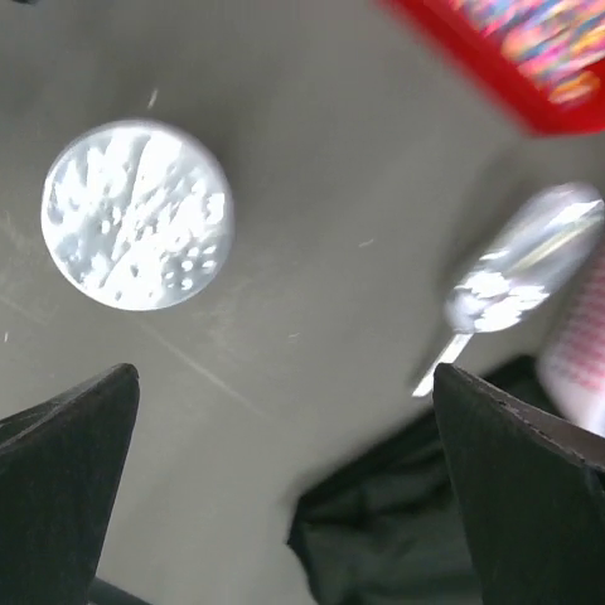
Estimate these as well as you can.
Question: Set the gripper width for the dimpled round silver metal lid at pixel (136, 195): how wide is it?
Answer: 8.4 centimetres

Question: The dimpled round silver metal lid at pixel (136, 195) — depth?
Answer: 22.1 centimetres

